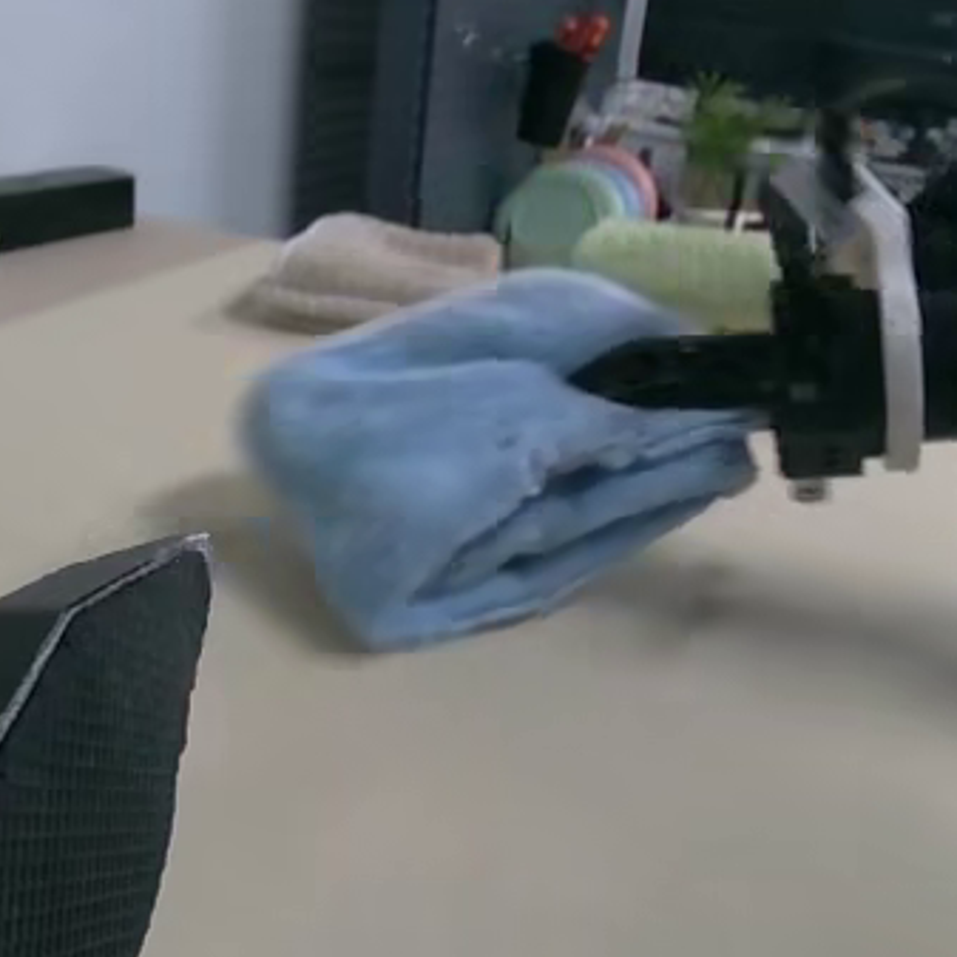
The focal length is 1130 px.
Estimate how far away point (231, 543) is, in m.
0.37
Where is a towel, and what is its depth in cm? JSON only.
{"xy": [455, 487], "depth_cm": 31.7}
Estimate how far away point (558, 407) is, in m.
0.33
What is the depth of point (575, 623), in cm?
35.1
